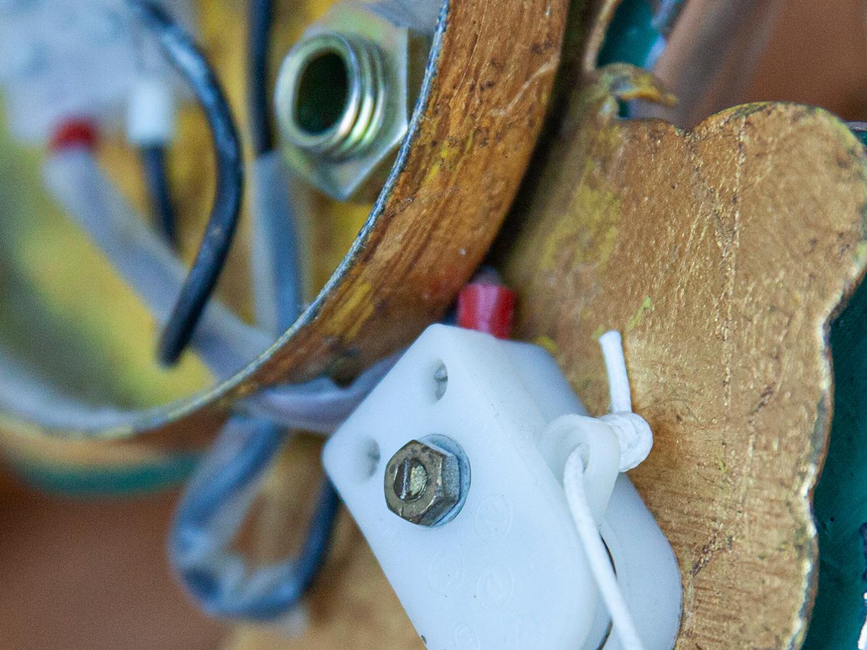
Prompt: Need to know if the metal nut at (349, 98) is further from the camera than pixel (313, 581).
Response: no

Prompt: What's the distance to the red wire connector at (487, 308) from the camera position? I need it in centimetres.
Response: ~12.3 centimetres

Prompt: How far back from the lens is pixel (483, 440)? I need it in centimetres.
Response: ~11.2 centimetres

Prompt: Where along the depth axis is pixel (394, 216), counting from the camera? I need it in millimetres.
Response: ~112 millimetres

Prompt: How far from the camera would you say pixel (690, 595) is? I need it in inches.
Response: ~4.4 inches

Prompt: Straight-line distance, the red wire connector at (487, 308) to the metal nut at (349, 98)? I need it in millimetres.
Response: ~20 millimetres

